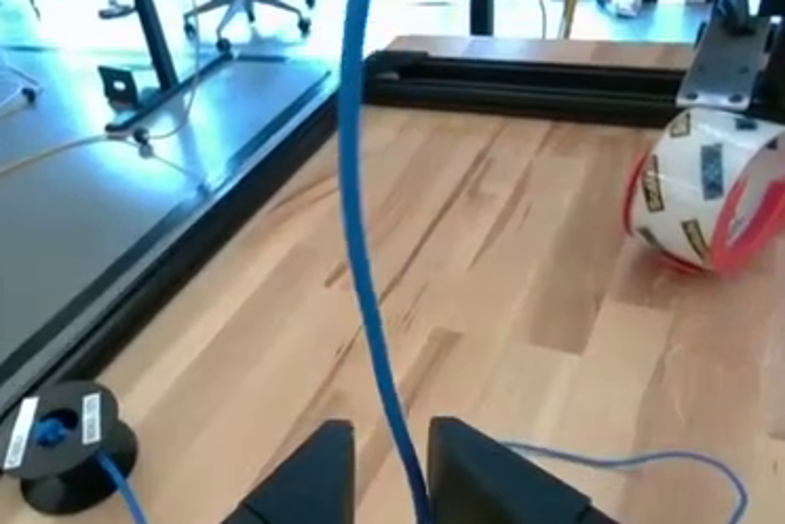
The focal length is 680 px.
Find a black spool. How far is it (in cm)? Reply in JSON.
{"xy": [66, 480], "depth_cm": 36.1}
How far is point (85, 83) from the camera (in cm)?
327.1
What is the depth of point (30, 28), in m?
3.895
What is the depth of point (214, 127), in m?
2.676
